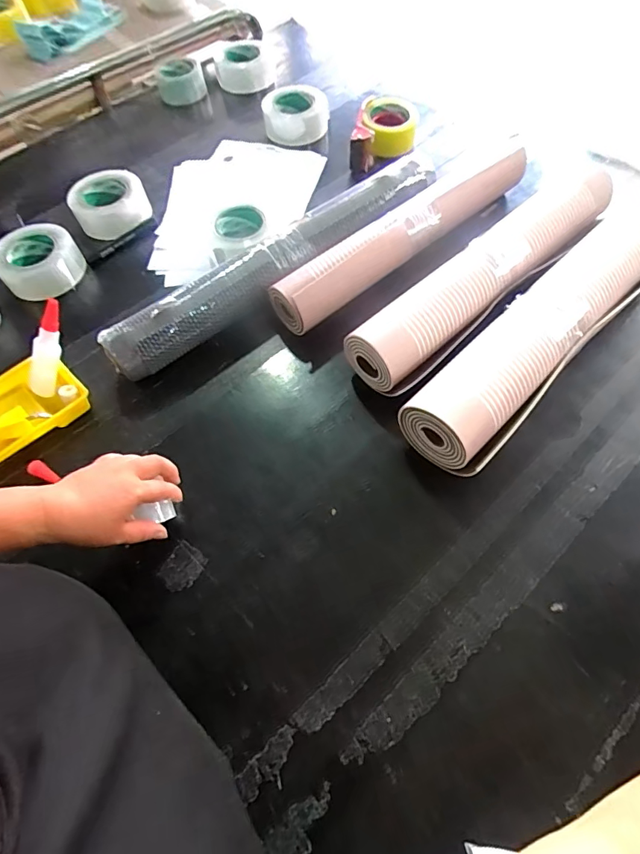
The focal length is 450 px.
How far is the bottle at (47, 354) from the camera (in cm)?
63.1
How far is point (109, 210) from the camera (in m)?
0.797
